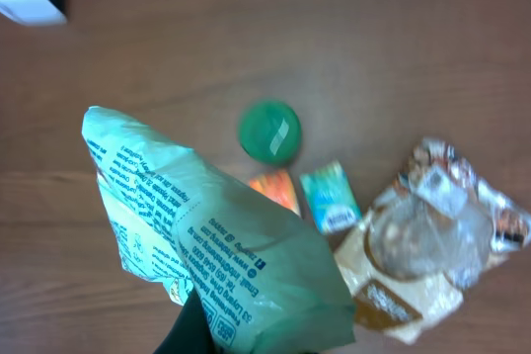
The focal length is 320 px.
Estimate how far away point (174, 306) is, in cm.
44.3
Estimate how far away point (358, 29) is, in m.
0.393
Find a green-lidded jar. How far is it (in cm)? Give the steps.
Pixel: (270, 131)
Edges: (270, 100), (270, 163)
Apparent size = 163 − 100 = 63 px
True size ≈ 6.5 cm
Depth = focal length × true size / apparent size = 320 × 6.5 / 63 = 33.0 cm
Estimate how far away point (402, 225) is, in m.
0.356
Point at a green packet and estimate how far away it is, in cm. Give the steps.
Pixel: (332, 202)
Edges: (319, 169), (342, 229)
Apparent size = √((342 − 319)² + (229 − 169)²) = 64 px
True size ≈ 7.5 cm
Depth = focal length × true size / apparent size = 320 × 7.5 / 64 = 37.5 cm
